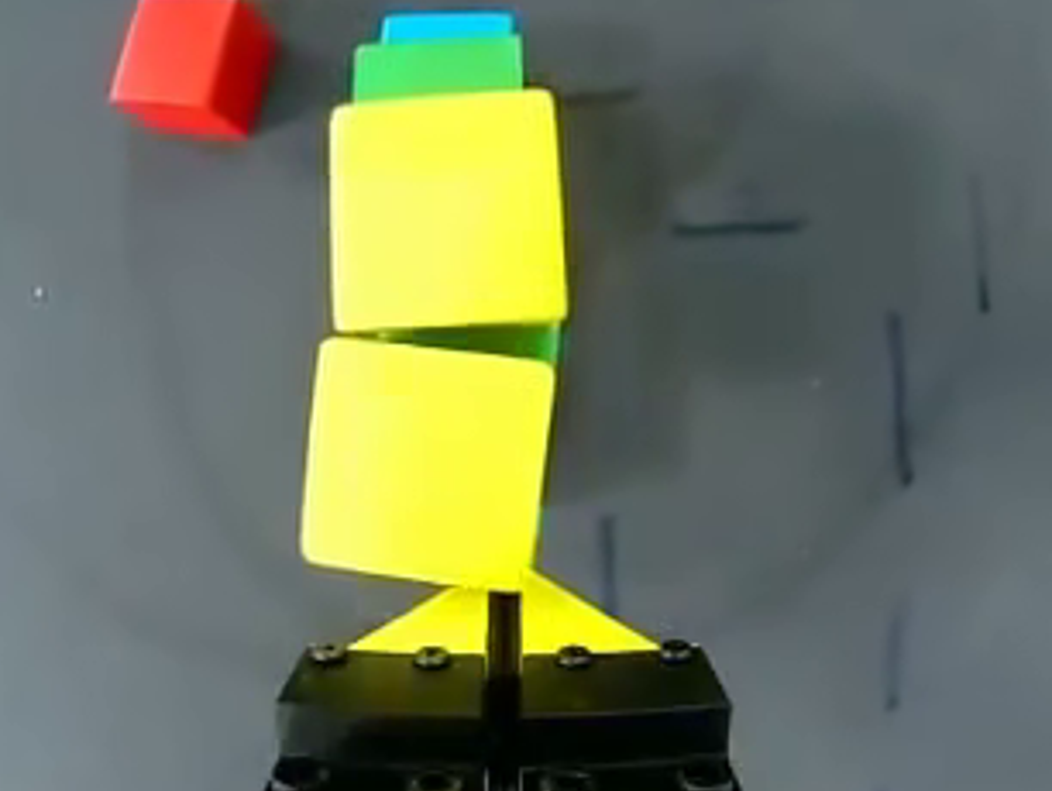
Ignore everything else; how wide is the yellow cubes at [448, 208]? Around 1.2 inches
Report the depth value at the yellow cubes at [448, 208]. Around 3.6 inches
